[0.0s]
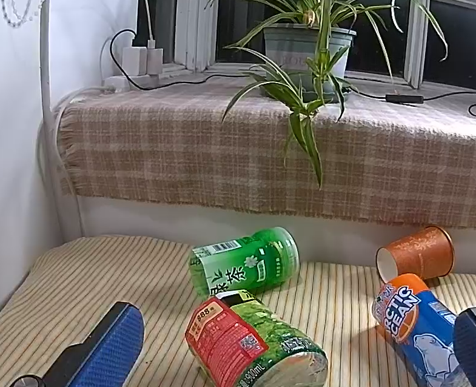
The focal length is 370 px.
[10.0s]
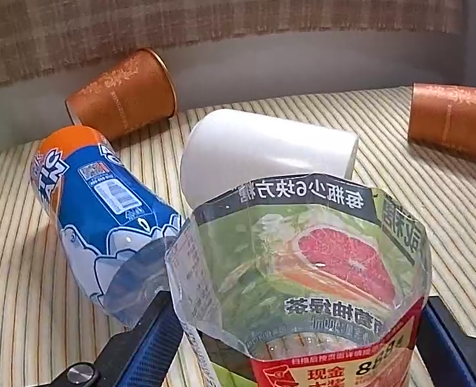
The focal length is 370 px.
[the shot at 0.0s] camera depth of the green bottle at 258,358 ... 23.8 centimeters
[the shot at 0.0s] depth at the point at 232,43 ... 122.7 centimeters
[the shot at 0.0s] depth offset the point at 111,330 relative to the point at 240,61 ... -115.9 centimeters
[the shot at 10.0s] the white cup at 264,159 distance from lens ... 20.3 centimeters
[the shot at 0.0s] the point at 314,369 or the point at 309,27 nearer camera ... the point at 314,369
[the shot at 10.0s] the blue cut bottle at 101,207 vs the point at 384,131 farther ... the point at 384,131
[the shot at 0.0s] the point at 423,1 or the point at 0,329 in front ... the point at 0,329
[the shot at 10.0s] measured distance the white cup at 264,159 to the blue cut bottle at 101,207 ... 9.0 centimeters
